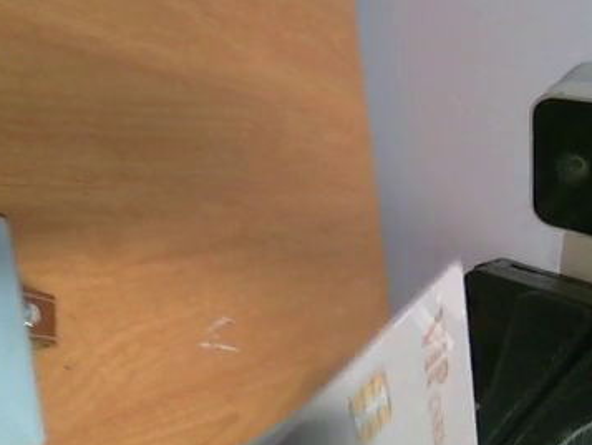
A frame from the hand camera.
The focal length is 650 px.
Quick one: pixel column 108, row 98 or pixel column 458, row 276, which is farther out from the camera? pixel column 108, row 98
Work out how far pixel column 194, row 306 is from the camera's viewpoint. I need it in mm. about 398 mm
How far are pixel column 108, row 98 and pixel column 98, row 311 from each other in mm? about 116 mm
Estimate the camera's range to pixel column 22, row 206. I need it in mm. about 287 mm
